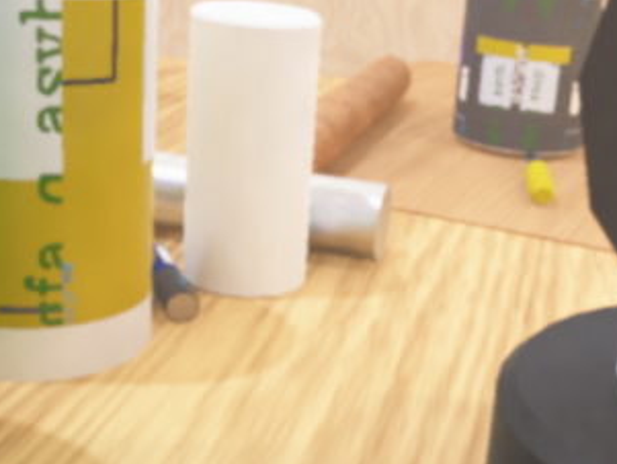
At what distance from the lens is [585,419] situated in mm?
255

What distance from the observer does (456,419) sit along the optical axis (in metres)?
0.331

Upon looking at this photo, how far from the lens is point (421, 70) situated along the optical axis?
806 millimetres

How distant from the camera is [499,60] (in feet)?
1.934
